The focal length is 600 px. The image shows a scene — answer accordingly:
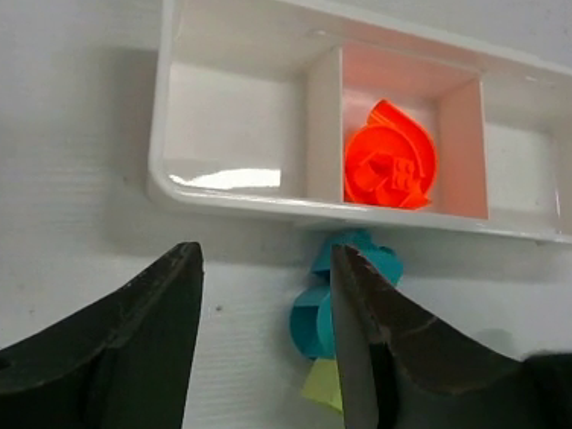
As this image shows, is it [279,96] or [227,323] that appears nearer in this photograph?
[227,323]

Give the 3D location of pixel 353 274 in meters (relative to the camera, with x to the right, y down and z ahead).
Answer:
(0.014, 0.012, 0.120)

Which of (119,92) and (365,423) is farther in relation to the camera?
(119,92)

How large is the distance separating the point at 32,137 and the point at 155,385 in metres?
0.193

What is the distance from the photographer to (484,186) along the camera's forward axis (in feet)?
1.001

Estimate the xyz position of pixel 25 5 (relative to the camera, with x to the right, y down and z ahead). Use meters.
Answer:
(-0.119, -0.096, 0.269)

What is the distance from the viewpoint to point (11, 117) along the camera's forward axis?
258 mm

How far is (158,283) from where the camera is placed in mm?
113

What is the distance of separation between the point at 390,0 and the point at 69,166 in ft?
0.698

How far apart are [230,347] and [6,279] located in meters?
0.102

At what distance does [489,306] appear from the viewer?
1.130 ft

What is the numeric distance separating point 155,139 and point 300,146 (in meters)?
0.105

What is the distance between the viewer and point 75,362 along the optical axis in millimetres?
77

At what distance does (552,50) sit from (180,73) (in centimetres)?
26.9

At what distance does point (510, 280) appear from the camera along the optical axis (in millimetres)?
354

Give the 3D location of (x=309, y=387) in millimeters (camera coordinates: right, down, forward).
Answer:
(11, 77, 270)

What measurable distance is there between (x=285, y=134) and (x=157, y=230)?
0.269 ft

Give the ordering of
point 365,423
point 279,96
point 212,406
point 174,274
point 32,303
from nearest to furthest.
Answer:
point 365,423, point 174,274, point 32,303, point 212,406, point 279,96

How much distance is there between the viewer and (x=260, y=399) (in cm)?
28.2

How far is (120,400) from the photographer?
81 mm

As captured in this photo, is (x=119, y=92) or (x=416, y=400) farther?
(x=119, y=92)

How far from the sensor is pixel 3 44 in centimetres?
26.2

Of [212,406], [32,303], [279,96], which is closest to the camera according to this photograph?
[32,303]
